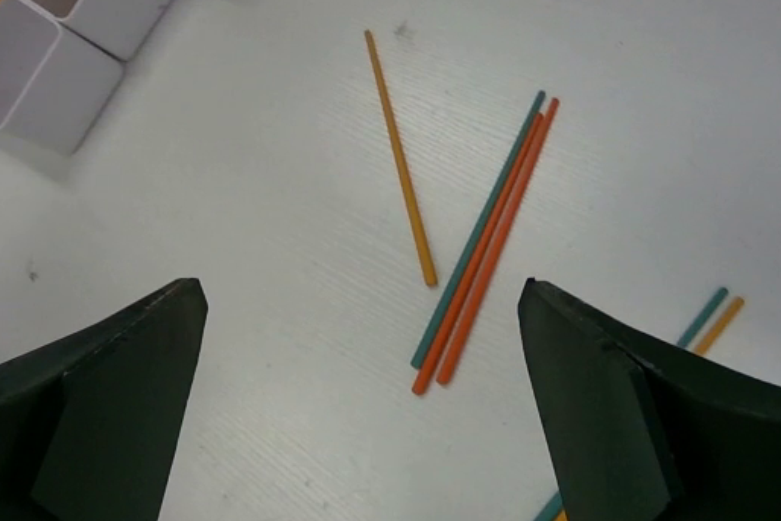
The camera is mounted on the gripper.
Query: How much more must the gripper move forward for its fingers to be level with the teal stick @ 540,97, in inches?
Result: 8.4
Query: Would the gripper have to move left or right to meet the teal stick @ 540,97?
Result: right
